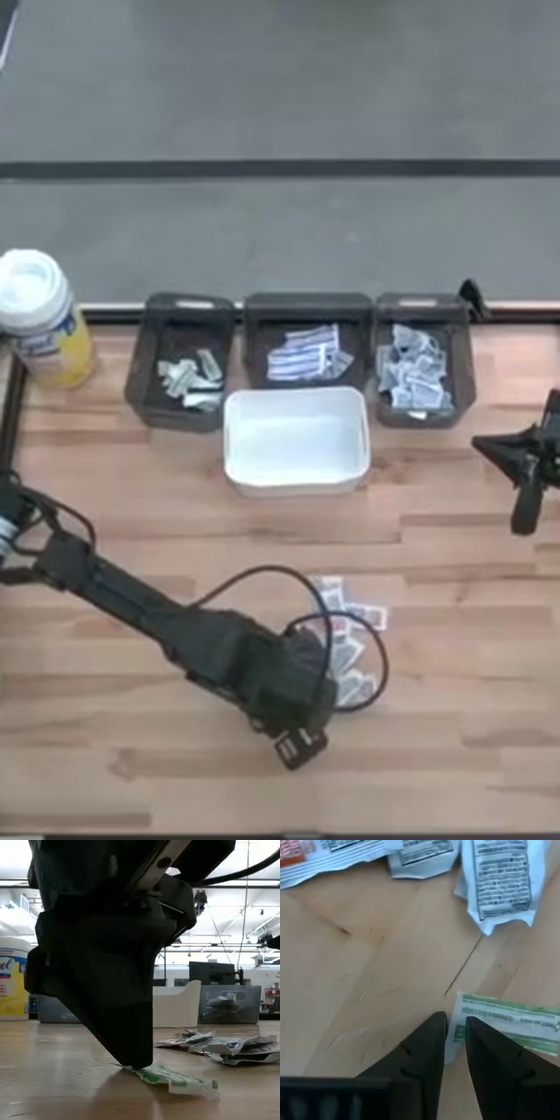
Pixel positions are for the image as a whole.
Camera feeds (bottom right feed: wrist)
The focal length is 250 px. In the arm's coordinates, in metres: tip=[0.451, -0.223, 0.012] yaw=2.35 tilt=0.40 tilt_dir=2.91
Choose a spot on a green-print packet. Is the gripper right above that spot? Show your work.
Green-print packet: at (509, 1021)
Spot straight below the gripper: (450, 1025)
Offset right in the picture: about 0.022 m
Offset up in the picture: about 0.002 m
Picture right, in the arm's axes = (cos(yaw), sin(yaw)) = (cos(2.35), sin(2.35)) = (-0.703, 0.711)
Picture up, in the arm's axes = (-sin(yaw), cos(yaw)) = (-0.711, -0.703)
Move = offset right * picture right + offset up * picture up = 0.022 * (-0.703, 0.711) + 0.002 * (-0.711, -0.703) = (-0.017, 0.014) m
New position = tip + move = (0.451, -0.223) + (-0.017, 0.014) = (0.434, -0.209) m
Length of the move = sqrt((-0.017)^2 + 0.014^2) = 0.022 m
Lined up (within 0.02 m)? 0.022 >= 0.02, so no
